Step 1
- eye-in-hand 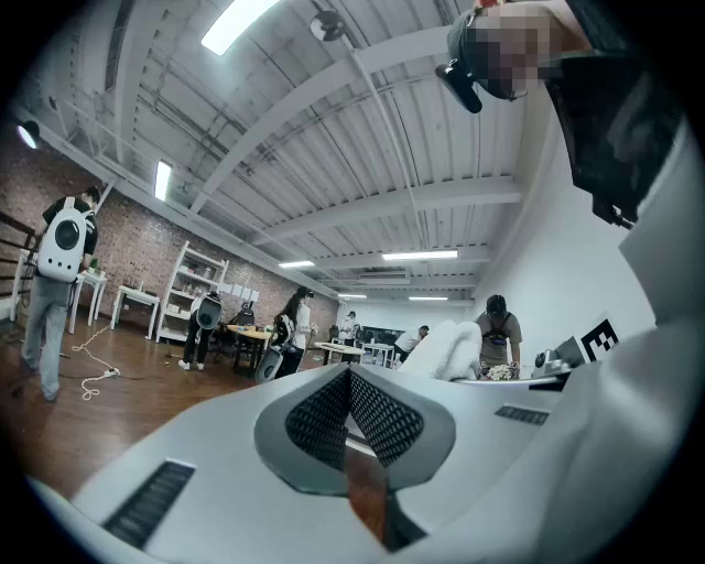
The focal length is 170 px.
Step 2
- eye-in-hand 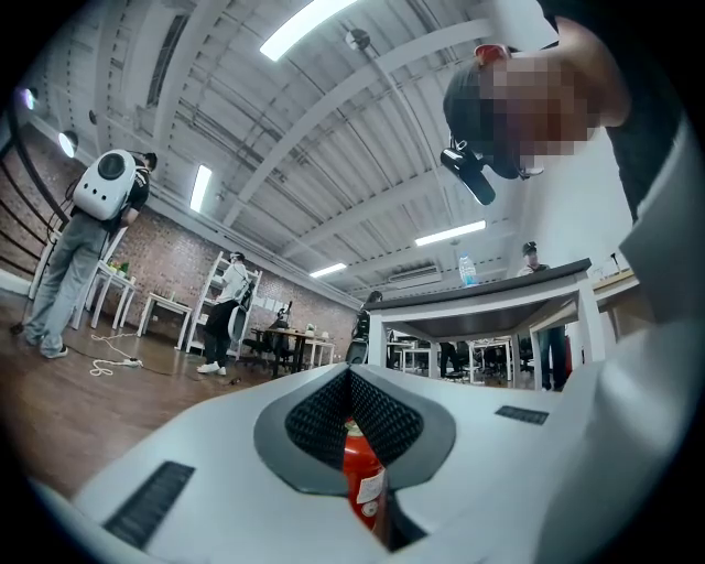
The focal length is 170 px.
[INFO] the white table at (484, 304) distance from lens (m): 0.41
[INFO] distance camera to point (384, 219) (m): 3.29
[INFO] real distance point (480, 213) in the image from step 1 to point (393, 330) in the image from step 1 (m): 4.04
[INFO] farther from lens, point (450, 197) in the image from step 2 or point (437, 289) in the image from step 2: point (437, 289) in the image from step 2
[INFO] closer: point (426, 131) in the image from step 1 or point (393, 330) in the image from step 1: point (426, 131) in the image from step 1
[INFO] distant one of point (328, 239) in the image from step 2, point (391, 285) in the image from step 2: point (391, 285) in the image from step 2
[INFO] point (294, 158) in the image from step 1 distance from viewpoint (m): 1.85
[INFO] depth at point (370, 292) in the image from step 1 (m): 5.51
